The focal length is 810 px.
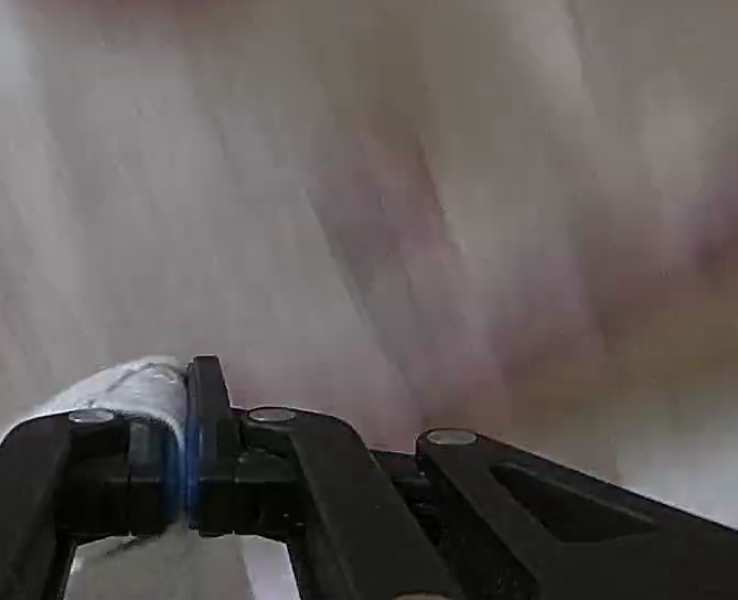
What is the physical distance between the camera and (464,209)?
0.402 m

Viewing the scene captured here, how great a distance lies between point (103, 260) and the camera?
0.450 meters

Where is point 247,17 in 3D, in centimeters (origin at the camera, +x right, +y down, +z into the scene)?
(-5.3, -13.0, 35.8)

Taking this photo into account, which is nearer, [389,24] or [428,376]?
[389,24]

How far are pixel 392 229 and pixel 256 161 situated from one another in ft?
0.252

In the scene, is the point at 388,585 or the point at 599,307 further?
the point at 599,307

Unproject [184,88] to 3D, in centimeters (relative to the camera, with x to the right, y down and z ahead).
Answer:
(-8.9, -10.3, 38.2)

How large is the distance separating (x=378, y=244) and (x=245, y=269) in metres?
0.076

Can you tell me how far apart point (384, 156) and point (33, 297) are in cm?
23.9

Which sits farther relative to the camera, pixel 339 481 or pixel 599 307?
pixel 599 307

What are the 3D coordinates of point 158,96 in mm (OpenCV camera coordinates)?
(-103, -101, 386)

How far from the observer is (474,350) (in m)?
0.445

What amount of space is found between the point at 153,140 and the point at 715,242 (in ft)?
0.943

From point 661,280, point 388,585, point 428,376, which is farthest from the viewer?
point 428,376

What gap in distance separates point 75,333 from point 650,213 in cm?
34.1

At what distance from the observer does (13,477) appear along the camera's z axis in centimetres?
7.7

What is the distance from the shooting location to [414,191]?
0.401m

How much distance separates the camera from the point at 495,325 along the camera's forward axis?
433 mm

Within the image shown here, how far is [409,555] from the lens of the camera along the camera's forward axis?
7.1 centimetres

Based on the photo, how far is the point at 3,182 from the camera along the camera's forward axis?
1.399 feet

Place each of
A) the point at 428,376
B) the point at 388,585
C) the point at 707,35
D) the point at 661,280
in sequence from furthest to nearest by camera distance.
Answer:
the point at 428,376
the point at 661,280
the point at 707,35
the point at 388,585

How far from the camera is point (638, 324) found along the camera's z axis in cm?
44.0

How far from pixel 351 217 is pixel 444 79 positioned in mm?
89
